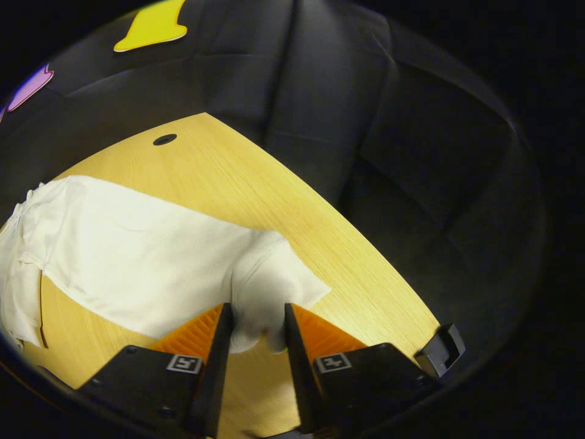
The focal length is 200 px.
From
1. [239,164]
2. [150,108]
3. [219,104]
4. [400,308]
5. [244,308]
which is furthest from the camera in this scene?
[219,104]

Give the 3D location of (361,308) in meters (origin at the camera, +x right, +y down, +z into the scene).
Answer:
(0.067, 0.090, 0.157)

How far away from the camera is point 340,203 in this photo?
65.3 cm

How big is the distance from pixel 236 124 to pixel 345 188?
1.324 feet

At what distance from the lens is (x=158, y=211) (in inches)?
7.45

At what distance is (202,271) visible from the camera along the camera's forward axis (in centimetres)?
15.7

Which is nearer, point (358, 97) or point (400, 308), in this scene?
point (400, 308)

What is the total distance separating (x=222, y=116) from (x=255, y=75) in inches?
6.79

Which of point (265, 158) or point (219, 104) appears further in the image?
point (219, 104)

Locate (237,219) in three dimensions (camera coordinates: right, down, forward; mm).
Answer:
(-60, 0, 210)

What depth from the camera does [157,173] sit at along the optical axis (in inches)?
9.88

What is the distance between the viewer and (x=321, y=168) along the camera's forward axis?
1.843 feet

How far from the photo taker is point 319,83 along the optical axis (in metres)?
0.353

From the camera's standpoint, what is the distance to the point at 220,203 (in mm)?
222

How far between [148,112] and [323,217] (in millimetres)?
507

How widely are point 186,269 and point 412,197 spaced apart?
498 mm

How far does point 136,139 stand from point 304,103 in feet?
1.422

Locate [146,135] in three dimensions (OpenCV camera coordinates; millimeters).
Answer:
(-352, -252, 347)

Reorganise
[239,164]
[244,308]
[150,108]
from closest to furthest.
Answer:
[244,308] < [239,164] < [150,108]

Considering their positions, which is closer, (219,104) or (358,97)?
(358,97)

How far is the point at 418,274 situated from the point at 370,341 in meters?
0.503

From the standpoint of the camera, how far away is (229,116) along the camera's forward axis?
47.5cm

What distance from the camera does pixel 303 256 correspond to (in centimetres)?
18.6
